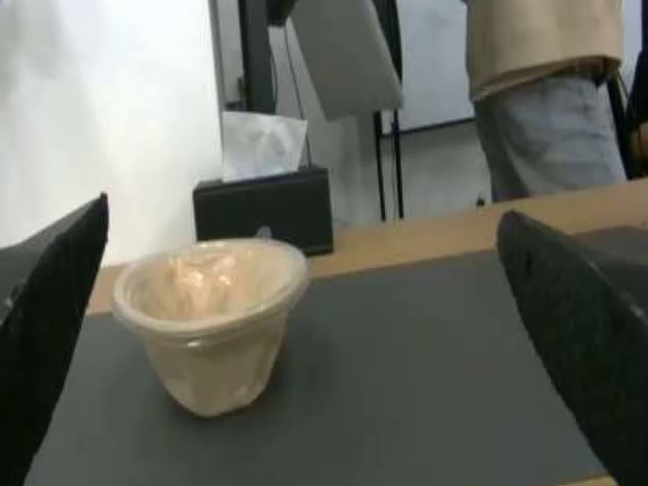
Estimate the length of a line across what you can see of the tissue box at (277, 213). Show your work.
True span ≈ 19.7 cm
Edge pixels: (196, 221), (331, 209)
Apparent span = sqrt((331 - 196)^2 + (221 - 209)^2) = 136 px
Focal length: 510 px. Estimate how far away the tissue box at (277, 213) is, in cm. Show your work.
Depth = focal length * true span / apparent span = 510 * 19.7 / 136 = 73.9 cm
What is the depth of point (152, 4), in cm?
87.4
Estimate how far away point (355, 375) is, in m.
0.395
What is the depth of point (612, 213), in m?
0.725
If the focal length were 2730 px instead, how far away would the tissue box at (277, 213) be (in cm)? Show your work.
Depth = focal length * true span / apparent span = 2730 * 19.7 / 136 = 395.4 cm
